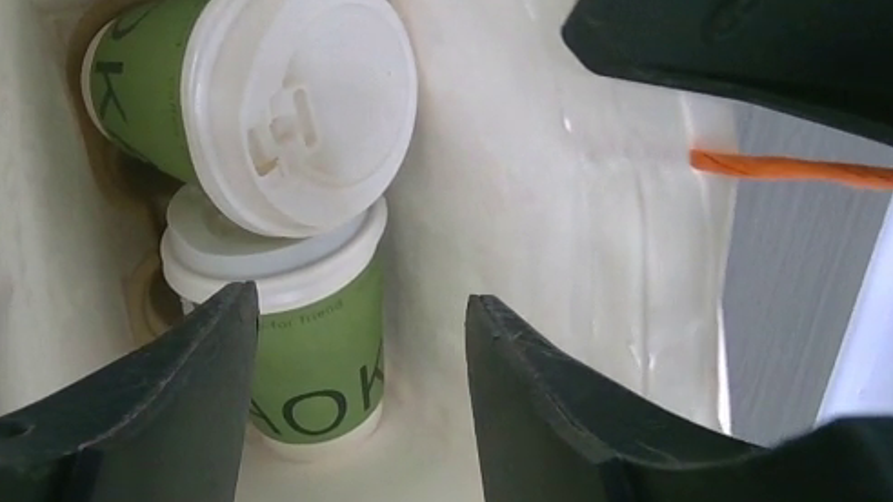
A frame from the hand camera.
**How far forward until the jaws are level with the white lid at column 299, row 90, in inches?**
About 3.3 inches, forward only.

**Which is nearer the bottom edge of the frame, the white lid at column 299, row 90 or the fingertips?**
The fingertips are closer to the bottom edge than the white lid at column 299, row 90.

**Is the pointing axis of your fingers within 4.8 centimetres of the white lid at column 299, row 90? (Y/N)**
Y

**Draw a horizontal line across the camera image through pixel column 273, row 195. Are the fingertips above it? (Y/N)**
N.

